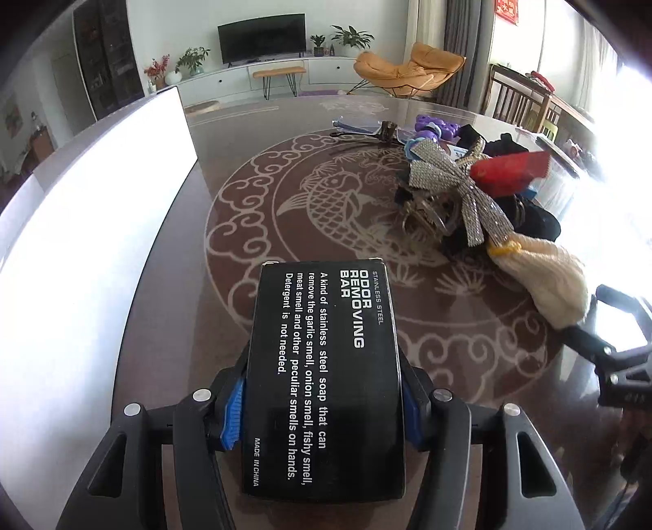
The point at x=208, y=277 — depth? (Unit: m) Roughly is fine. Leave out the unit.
0.15

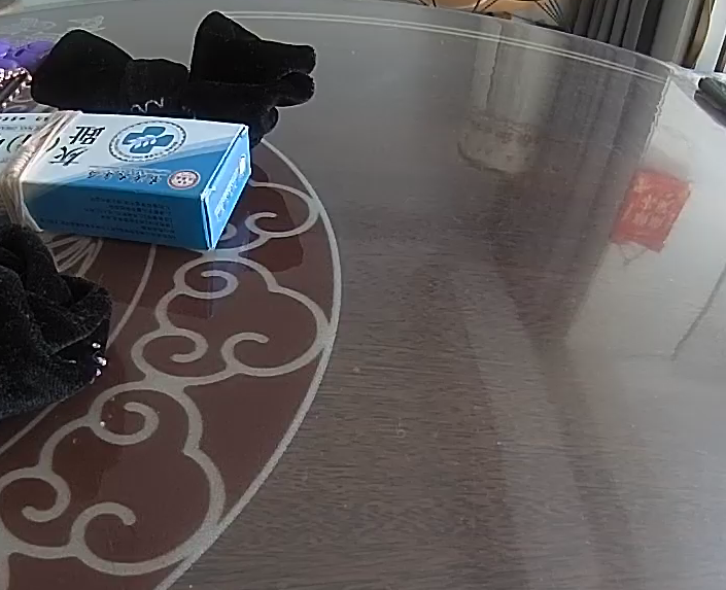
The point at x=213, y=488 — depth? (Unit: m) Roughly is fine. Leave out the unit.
0.12

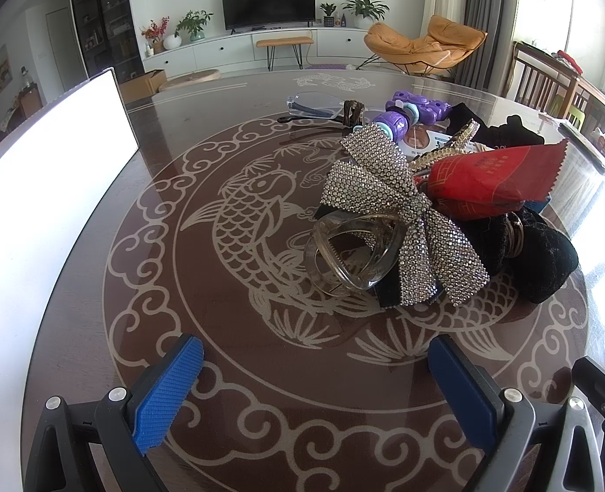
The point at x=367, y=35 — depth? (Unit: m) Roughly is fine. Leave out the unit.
1.45

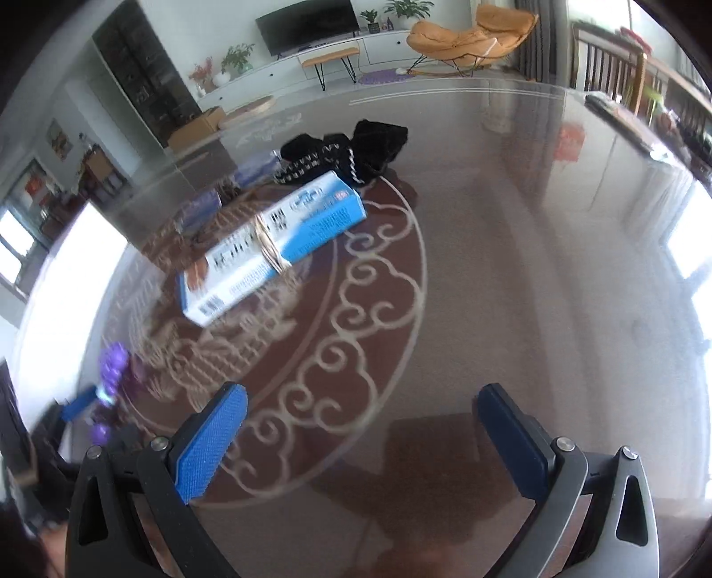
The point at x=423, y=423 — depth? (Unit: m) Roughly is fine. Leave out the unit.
0.11

